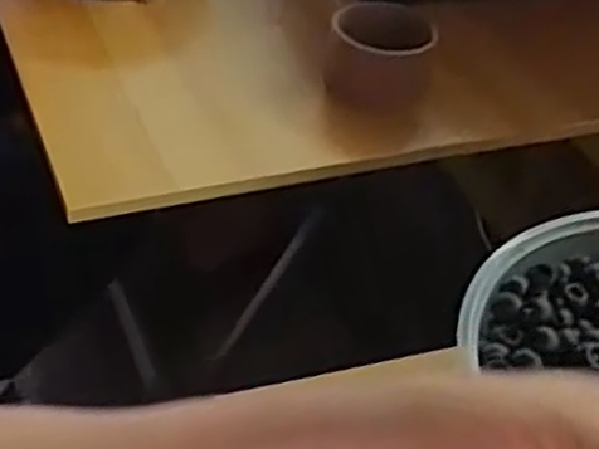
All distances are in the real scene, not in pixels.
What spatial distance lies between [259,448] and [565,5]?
71.3 cm

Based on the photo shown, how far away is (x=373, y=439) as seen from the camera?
0.902 feet

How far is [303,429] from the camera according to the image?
283mm

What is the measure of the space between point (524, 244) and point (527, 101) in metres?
0.358

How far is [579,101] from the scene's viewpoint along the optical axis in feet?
2.618

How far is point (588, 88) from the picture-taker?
2.666 feet

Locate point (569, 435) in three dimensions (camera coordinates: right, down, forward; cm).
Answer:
(7.4, 5.8, 25.3)

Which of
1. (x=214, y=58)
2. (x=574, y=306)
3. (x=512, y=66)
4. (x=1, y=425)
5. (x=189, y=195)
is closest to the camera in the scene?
(x=1, y=425)

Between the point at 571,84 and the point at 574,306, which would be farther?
the point at 571,84

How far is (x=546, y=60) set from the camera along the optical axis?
2.722 ft

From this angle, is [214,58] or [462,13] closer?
[214,58]

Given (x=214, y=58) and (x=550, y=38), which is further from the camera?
(x=550, y=38)

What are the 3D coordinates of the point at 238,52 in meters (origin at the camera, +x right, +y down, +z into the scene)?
(-0.050, -0.140, 0.741)

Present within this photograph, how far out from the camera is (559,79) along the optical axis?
2.671 feet

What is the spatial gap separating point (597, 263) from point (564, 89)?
0.365 meters

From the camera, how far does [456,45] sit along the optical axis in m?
0.805

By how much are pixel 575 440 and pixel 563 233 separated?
24.2 cm

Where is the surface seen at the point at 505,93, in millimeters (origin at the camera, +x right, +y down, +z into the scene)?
(177, -113, 797)

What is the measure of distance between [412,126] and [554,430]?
1.615 feet

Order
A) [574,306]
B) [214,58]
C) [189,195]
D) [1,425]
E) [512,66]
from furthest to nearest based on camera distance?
[512,66]
[214,58]
[189,195]
[574,306]
[1,425]

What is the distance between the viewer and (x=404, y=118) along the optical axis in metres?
0.733

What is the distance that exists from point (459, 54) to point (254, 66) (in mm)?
188

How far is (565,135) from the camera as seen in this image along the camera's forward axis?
75.1cm
